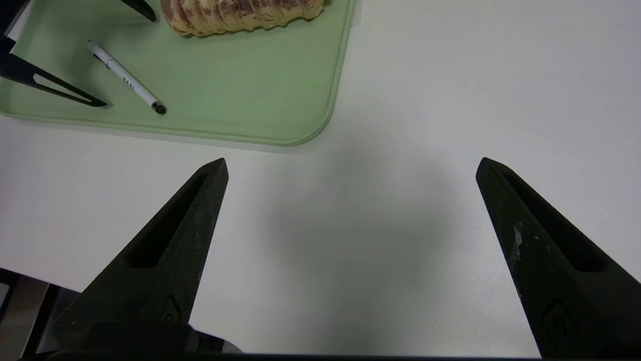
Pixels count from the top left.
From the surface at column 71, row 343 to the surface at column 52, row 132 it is 36.1 cm.
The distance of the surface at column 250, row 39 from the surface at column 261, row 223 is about 16.1 cm.
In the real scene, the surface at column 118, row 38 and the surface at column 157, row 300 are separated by 35.7 cm, point to point.
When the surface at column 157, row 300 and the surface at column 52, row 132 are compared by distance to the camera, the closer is the surface at column 157, row 300.
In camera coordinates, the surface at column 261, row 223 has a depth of 23.8 cm.
